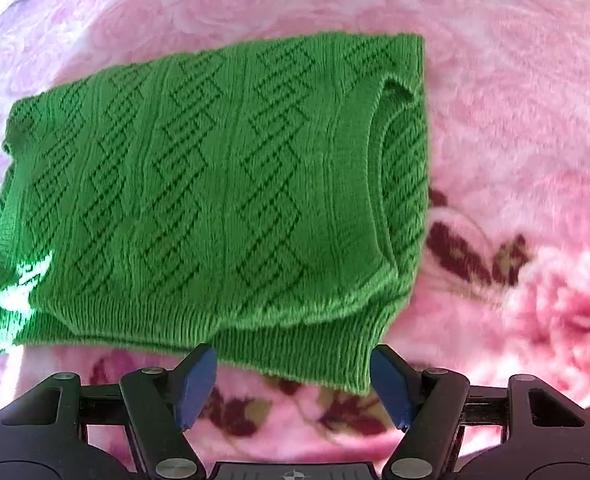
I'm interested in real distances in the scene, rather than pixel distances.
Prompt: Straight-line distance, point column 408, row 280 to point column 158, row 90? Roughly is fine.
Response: 245 mm.

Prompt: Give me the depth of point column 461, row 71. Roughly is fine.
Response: 311 mm.

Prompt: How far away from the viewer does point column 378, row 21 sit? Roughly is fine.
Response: 352 mm.

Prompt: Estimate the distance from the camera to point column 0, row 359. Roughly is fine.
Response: 277 mm.

